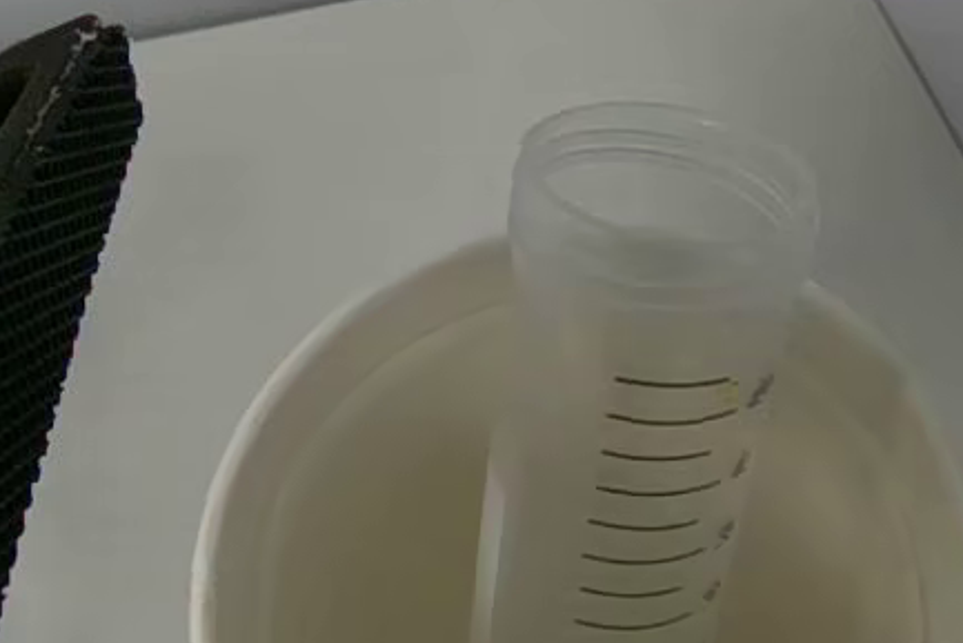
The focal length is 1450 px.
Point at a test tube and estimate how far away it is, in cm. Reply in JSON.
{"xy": [594, 510], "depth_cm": 15.6}
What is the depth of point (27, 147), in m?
0.106
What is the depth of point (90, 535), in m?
0.239
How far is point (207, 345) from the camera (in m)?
0.263
